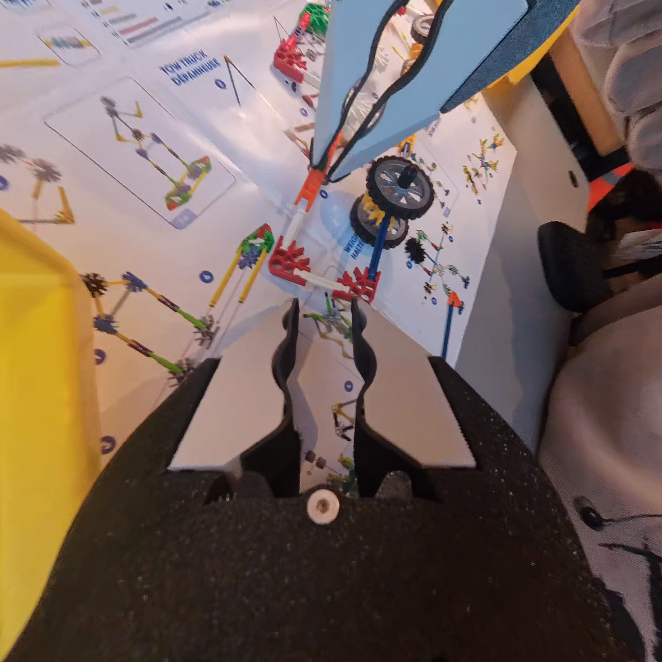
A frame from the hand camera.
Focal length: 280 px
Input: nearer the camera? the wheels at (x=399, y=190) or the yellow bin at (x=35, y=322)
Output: the yellow bin
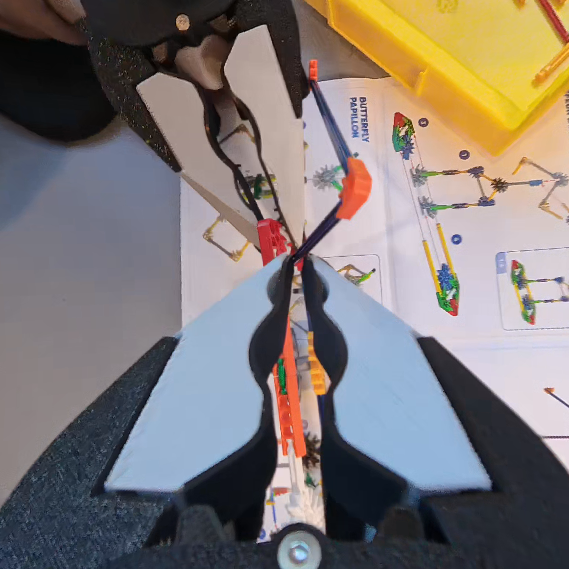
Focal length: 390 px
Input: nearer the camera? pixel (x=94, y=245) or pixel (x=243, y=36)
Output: pixel (x=243, y=36)
